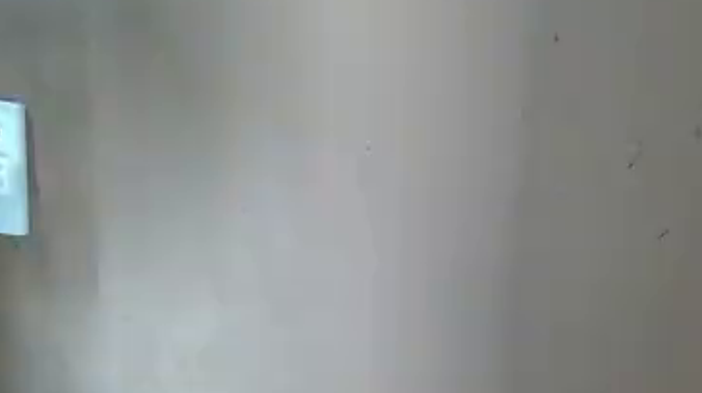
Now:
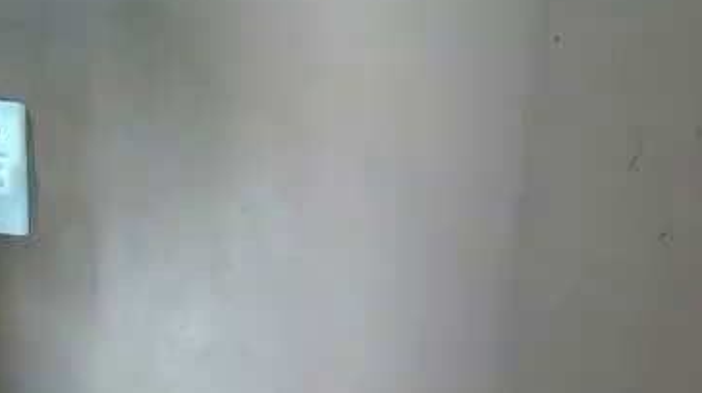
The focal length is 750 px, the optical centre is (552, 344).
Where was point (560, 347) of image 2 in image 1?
[558, 347]
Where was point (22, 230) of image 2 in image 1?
[21, 229]
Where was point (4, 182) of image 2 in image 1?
[4, 182]
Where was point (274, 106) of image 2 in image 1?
[272, 106]
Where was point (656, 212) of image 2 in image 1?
[654, 212]
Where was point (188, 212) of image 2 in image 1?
[186, 212]
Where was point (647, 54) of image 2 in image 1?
[644, 54]
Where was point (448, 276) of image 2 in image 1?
[446, 276]
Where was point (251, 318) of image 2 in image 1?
[250, 318]
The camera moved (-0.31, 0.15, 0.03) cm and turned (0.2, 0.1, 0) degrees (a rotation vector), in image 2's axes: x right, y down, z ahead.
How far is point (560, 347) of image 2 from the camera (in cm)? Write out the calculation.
In image 1: (558, 347)
Lens distortion: small
Corrected for the turn = (558, 347) rotated by (-0.2, -0.1, 0) degrees = (557, 350)
Parallax in x = 557 − 560 = -3 px, too small to triangulate
Depth by eye ≈ 57.0 cm
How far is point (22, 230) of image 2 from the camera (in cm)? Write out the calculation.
In image 1: (21, 229)
Lens distortion: small
Corrected for the turn = (21, 229) rotated by (-0.2, -0.1, 0) degrees = (19, 232)
Parallax in x = 19 − 22 = -3 px, too small to triangulate
Depth by eye ≈ 56.0 cm
